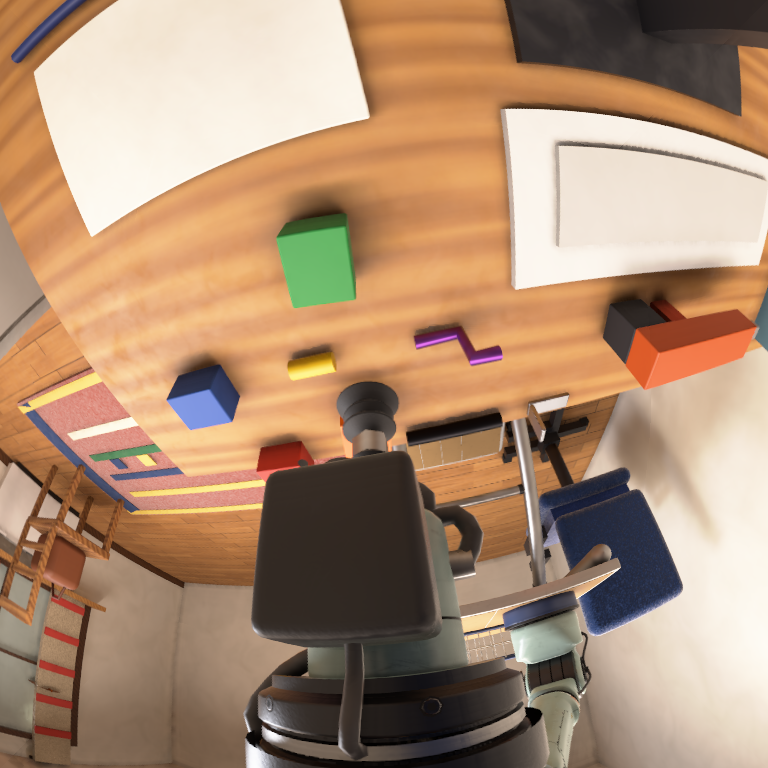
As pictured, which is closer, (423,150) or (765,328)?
(423,150)

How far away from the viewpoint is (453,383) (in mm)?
373

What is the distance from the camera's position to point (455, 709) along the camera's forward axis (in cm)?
3.8

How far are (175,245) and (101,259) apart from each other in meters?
0.089

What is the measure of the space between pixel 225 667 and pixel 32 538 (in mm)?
2572

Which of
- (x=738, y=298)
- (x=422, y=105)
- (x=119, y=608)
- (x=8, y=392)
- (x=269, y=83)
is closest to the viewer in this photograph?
(x=269, y=83)

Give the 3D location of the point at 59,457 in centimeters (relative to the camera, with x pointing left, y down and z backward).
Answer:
(237.8, 53.9, -164.7)

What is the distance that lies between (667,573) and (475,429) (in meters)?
1.225

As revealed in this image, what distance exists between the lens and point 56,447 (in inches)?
59.72

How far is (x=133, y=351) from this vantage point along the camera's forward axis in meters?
0.303

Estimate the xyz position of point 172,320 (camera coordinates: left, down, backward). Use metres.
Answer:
(0.208, -0.062, -0.286)

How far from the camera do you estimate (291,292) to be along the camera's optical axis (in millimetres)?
242

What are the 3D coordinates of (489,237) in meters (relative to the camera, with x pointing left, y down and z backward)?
(-0.090, -0.125, -0.263)

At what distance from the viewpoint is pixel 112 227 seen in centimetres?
21.3

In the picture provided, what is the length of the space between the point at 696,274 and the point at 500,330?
0.956ft

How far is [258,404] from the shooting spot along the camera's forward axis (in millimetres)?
371

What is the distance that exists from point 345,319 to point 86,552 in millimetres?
2697

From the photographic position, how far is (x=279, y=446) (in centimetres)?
41.6

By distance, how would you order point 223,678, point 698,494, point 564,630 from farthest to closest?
point 223,678
point 698,494
point 564,630

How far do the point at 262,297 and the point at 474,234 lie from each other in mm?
192

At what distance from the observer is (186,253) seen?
0.245 m

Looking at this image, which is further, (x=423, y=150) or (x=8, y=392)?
(x=8, y=392)

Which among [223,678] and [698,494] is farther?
[223,678]
